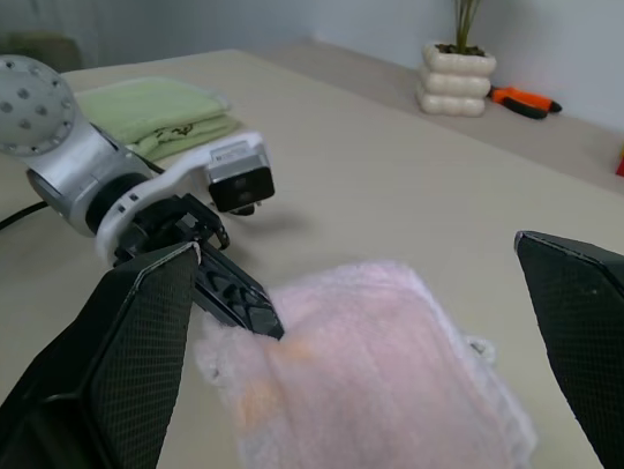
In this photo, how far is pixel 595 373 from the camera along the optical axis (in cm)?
7.4

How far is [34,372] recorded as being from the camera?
5.9 centimetres

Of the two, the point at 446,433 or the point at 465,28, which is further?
the point at 465,28

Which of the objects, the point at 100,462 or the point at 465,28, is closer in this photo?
the point at 100,462

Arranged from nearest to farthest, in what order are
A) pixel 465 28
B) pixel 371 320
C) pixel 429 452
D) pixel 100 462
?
pixel 100 462 < pixel 429 452 < pixel 371 320 < pixel 465 28

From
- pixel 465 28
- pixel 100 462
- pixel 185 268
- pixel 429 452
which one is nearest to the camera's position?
pixel 100 462

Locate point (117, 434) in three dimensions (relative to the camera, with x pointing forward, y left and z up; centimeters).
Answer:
(6.2, 2.6, -2.7)

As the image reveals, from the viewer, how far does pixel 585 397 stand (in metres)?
0.077

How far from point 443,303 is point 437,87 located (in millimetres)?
404

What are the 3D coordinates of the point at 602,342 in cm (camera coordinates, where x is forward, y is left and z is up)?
(7.2, -4.6, -1.7)

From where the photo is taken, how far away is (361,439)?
21.7cm

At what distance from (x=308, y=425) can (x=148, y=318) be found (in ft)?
0.558

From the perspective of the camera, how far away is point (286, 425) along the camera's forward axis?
8.73 inches

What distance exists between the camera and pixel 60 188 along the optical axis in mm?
269

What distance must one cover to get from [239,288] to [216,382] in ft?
0.169

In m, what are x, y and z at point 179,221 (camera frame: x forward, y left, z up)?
(0.256, 0.074, 0.008)

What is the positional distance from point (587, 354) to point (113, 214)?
238 millimetres

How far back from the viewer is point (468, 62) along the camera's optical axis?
0.587 meters

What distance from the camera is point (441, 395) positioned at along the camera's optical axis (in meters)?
0.237

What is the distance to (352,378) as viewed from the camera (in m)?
0.245

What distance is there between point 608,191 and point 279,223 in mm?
347

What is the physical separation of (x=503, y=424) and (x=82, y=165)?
274 mm

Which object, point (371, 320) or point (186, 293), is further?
point (371, 320)
